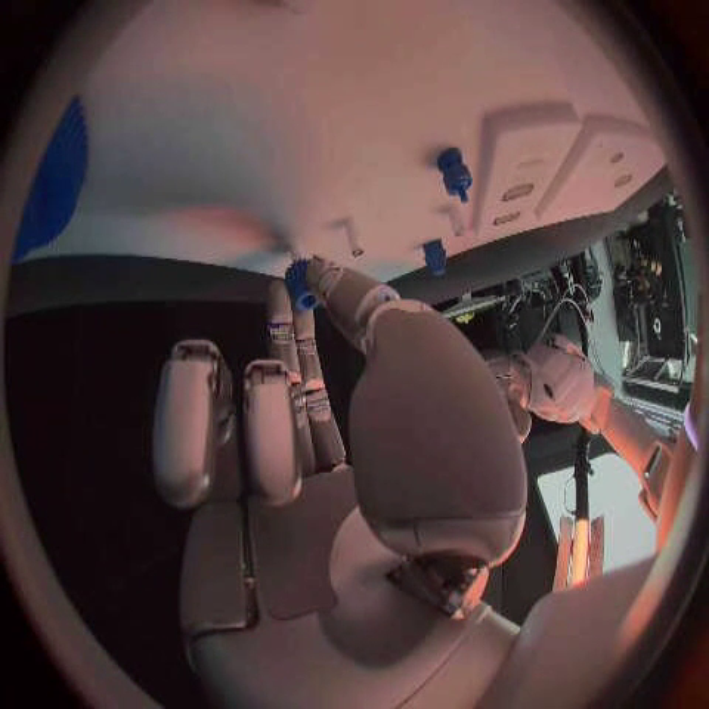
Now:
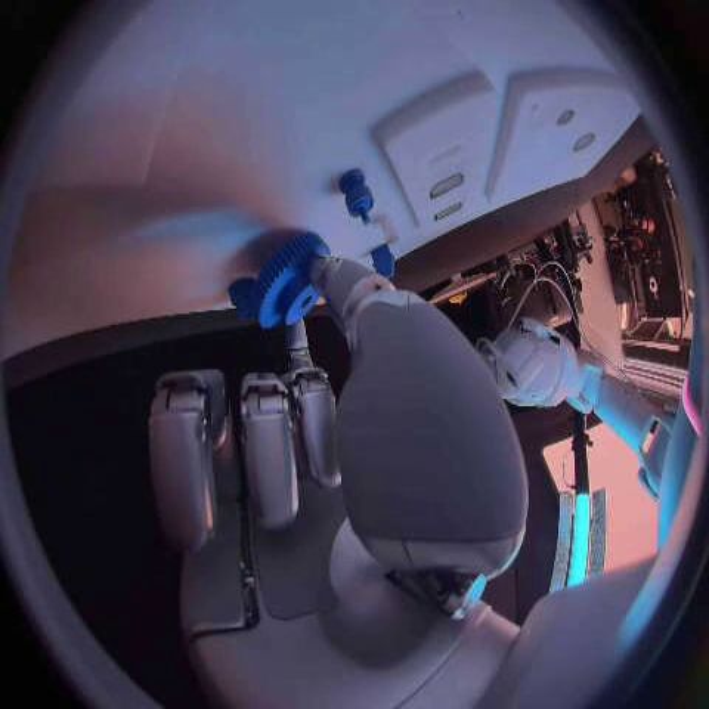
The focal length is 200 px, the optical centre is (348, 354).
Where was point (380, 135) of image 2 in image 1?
[492, 126]
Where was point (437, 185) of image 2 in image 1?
[512, 189]
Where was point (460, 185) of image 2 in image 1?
[527, 195]
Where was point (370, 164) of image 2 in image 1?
[469, 149]
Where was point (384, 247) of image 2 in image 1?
[437, 243]
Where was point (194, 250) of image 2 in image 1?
[269, 173]
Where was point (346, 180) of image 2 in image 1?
[448, 156]
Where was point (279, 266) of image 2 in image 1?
moved
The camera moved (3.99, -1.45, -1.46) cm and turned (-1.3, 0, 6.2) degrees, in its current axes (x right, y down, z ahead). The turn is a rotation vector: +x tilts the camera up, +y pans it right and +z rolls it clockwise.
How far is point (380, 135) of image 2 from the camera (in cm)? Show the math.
In image 1: (492, 126)
Lens distortion: too large to triangulate
Depth by eye ≈ 6.2 cm
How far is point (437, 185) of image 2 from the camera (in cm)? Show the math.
In image 1: (512, 189)
Lens distortion: too large to triangulate
Depth by eye ≈ 9.6 cm
